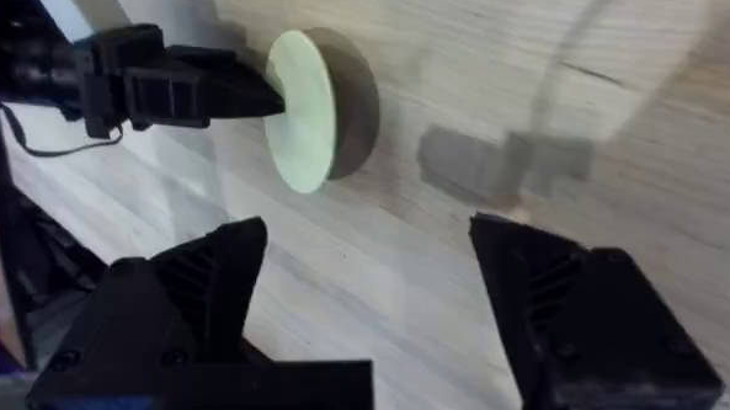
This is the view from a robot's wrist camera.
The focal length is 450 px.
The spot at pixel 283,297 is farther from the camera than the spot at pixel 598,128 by 21.0 cm.
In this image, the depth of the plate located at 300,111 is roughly 32.8 cm.
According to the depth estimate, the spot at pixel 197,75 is 29.8 cm from the camera.
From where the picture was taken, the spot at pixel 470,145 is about 28.3 cm away.
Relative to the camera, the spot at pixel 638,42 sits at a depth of 21.7 cm.
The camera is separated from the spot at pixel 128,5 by 43.7 cm.
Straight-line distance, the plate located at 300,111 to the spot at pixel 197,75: 7.4 cm.
